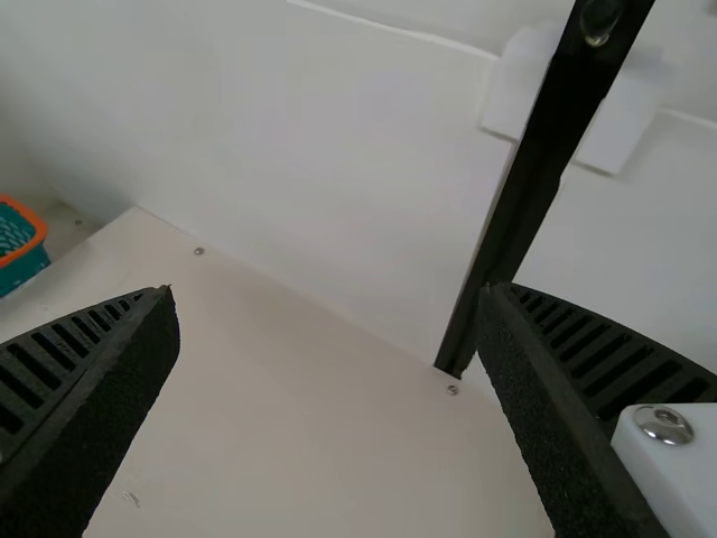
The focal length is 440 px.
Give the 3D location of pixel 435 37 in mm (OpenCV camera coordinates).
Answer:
(55, -168, 319)

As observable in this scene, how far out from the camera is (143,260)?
26.84 inches

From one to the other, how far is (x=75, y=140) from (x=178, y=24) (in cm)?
40.4

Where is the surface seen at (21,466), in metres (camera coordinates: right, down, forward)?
(-0.048, 0.028, 0.062)

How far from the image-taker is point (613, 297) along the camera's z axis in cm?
37.2

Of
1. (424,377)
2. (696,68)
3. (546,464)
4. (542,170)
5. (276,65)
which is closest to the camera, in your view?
(546,464)

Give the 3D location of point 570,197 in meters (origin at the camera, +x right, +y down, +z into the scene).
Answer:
(0.162, -0.054, 0.335)

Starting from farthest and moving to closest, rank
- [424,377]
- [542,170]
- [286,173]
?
[424,377] → [286,173] → [542,170]

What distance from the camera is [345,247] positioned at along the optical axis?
1.724 ft

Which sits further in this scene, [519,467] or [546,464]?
[519,467]

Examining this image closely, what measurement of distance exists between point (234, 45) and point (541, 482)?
17.57 inches

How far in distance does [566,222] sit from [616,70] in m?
0.121

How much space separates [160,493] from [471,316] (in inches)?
15.33

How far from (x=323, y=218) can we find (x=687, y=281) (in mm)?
350

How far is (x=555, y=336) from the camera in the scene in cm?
9.0

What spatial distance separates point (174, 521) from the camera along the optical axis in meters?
0.456

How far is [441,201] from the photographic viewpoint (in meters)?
0.406

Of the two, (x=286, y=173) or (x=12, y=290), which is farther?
(x=12, y=290)

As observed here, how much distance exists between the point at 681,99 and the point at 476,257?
0.672ft

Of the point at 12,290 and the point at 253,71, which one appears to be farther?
the point at 12,290

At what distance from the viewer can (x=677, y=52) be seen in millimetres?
247

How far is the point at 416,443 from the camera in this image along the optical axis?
20.59 inches

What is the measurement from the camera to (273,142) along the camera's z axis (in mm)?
474
